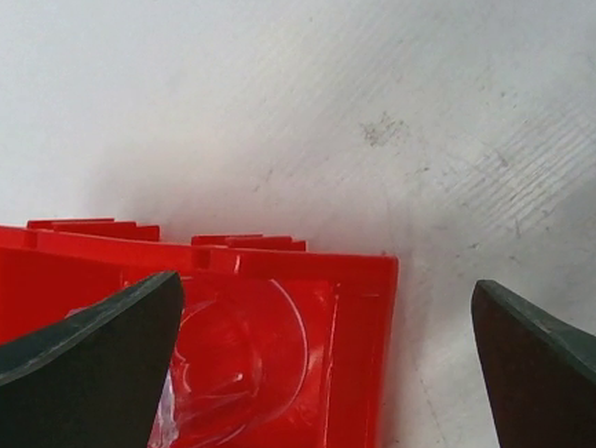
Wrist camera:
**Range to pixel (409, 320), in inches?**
About 9.5 in.

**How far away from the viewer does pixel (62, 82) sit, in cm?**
That's 33.6 cm.

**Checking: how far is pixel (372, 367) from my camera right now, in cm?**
It's 21.1 cm away.

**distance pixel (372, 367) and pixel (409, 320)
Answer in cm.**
It comes to 3.9 cm.

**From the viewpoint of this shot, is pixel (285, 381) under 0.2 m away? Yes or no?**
no

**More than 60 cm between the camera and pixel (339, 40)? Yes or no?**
no

